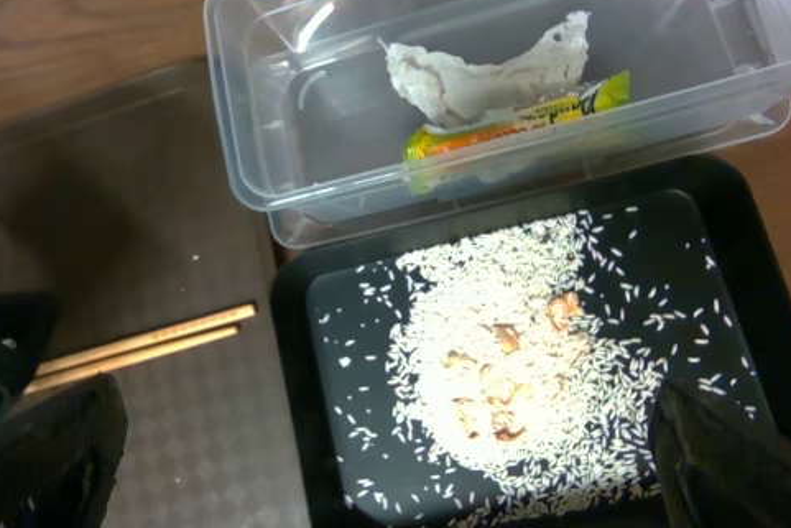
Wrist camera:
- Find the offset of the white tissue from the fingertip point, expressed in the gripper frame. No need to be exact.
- 0.04 m right, 0.01 m up and 0.26 m forward to get there.
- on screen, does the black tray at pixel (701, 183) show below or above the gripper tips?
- The black tray at pixel (701, 183) appears above the gripper tips in the 2D image.
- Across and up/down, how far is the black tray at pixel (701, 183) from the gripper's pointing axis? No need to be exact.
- The sideways and vertical offset from the gripper's axis to the black tray at pixel (701, 183) is 0.19 m right and 0.03 m down.
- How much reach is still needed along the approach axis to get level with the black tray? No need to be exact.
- The black tray: 0.22 m.
